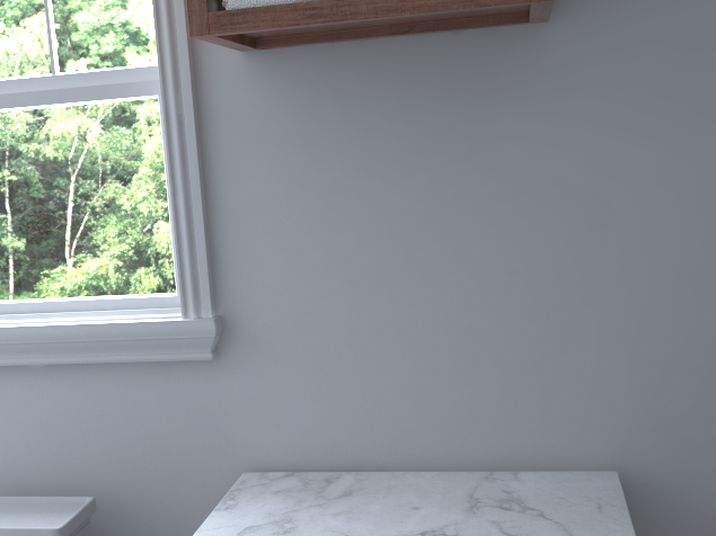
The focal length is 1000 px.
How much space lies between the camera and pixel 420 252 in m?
2.17

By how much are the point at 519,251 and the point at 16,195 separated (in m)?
12.9

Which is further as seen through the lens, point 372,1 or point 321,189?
point 321,189

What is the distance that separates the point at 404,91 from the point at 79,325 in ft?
2.96

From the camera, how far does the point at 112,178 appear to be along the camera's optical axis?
559 inches

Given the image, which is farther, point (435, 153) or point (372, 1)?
point (435, 153)

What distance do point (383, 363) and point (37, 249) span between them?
41.5ft

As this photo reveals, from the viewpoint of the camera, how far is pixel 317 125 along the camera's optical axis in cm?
217

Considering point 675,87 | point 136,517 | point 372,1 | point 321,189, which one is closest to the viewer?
point 372,1

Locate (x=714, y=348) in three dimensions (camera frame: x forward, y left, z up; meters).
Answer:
(2.10, -0.73, -0.17)

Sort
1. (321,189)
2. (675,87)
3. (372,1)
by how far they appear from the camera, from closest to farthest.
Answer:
(372,1) → (675,87) → (321,189)

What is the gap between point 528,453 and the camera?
219cm

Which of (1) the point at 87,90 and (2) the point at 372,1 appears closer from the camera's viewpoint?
(2) the point at 372,1

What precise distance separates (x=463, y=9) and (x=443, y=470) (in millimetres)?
1014

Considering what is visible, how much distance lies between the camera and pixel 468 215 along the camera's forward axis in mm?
2140

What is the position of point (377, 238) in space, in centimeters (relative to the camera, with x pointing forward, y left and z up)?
(218, -4, 6)

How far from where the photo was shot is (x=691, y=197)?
2.07 m

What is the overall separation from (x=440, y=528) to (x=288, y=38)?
105cm

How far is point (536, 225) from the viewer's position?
2122mm

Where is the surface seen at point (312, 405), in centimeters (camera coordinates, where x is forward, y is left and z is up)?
(225, 10, -31)

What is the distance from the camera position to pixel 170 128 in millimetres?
2196

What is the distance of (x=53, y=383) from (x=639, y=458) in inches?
53.0

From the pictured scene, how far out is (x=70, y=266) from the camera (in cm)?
1405
